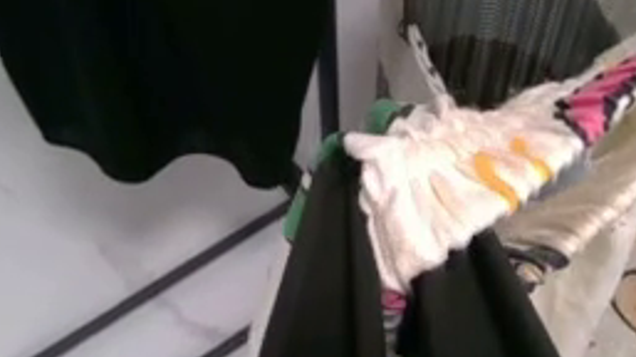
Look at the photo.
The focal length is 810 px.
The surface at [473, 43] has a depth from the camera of 124.1cm.
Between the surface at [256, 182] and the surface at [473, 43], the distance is 50.9cm.
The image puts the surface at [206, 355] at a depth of 109.9cm.
